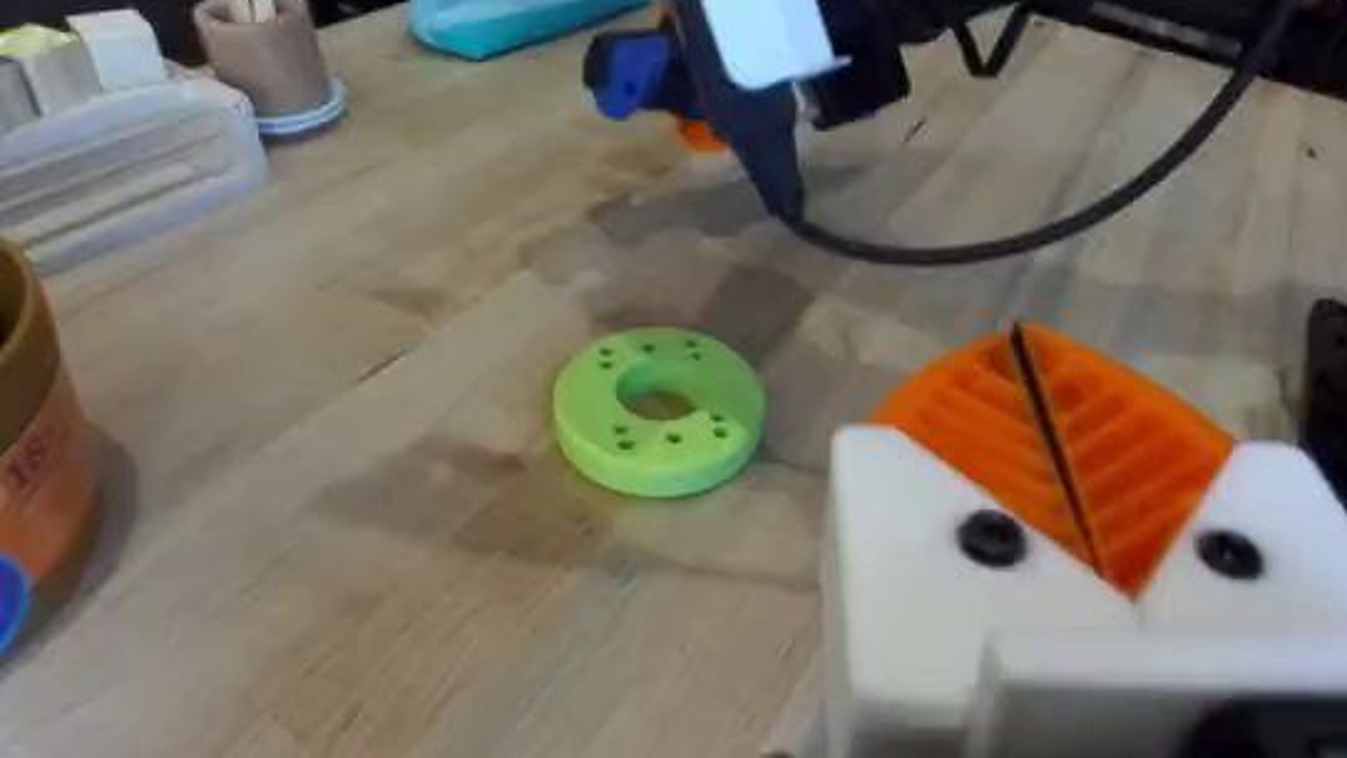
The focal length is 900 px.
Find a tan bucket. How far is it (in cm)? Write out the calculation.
Location: (38, 461)
Edge pixels: (48, 304), (48, 595)
Size in pixels = 595 - 304 = 291 px
True size ≈ 9.2 cm
Depth = focal length × true size / size in pixels = 900 × 9.2 / 291 = 28.5 cm
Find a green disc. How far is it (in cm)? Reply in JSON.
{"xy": [659, 411], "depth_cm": 39.8}
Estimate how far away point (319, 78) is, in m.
0.550
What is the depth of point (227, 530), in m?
0.327
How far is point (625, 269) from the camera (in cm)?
48.3
